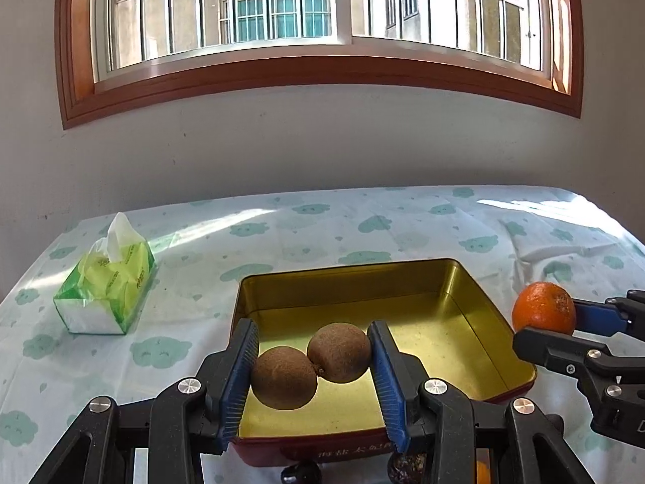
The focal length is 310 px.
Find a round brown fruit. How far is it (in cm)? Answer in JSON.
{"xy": [339, 351], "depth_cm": 10.3}
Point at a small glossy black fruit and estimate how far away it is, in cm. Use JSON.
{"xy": [299, 478], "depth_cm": 16.1}
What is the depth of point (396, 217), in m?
0.52
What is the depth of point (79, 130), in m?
0.61
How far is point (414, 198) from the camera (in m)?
0.60
